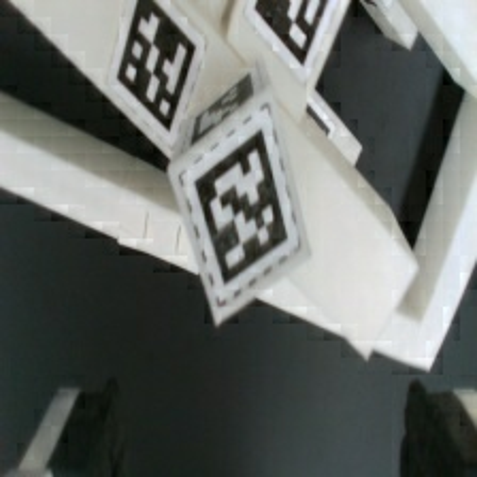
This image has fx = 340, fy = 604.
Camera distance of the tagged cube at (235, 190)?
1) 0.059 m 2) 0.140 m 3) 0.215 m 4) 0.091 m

4) 0.091 m

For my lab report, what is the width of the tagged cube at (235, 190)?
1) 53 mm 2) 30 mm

2) 30 mm

